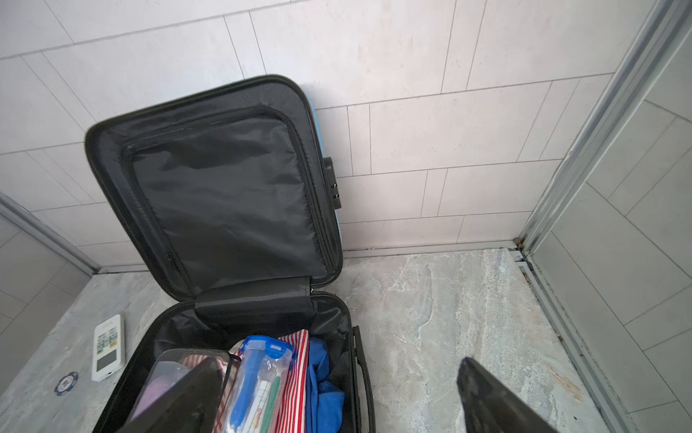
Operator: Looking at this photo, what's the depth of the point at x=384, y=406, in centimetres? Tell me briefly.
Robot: From where the picture was taken, the point at x=384, y=406 is about 40.4 centimetres away.
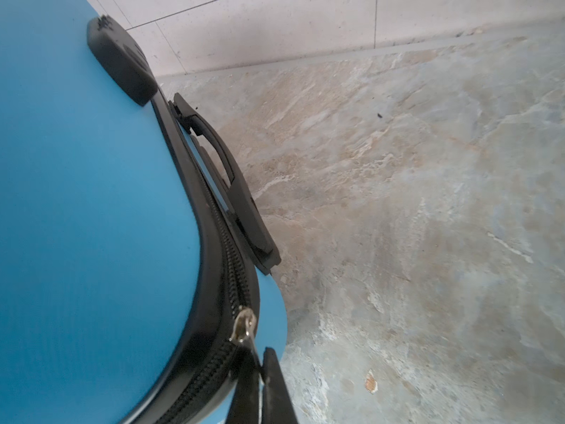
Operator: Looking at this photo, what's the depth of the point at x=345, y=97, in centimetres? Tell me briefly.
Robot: From where the picture was taken, the point at x=345, y=97 is about 28.3 centimetres away.
